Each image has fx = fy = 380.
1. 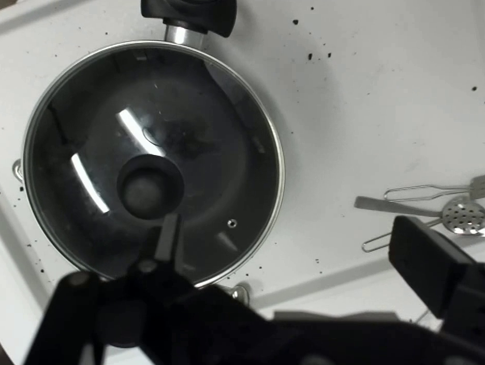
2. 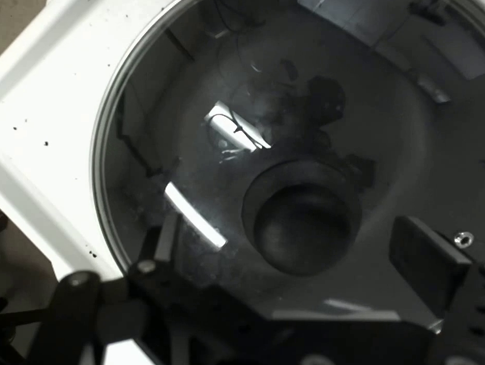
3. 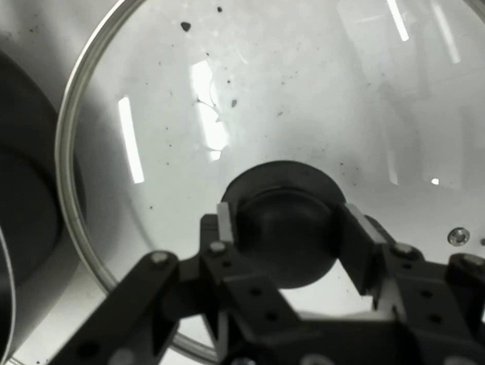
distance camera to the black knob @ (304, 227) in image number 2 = 169 mm
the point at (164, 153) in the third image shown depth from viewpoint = 261 mm
